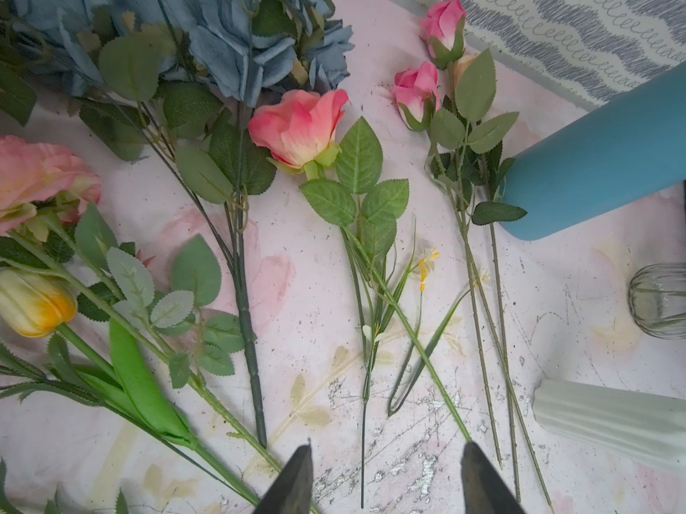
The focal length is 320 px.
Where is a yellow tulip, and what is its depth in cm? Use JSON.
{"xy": [30, 302], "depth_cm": 19.8}
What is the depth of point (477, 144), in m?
0.352
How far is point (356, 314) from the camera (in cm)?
31.3
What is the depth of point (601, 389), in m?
0.330
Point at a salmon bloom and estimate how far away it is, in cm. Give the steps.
Position in the image: (8, 184)
Edge pixels: (16, 137), (24, 223)
Span in pixels = sqrt((24 - 16)^2 + (223 - 137)^2) = 86 px
True span ≈ 4.8 cm
Depth = focal length * true span / span in pixels = 320 * 4.8 / 86 = 17.9 cm
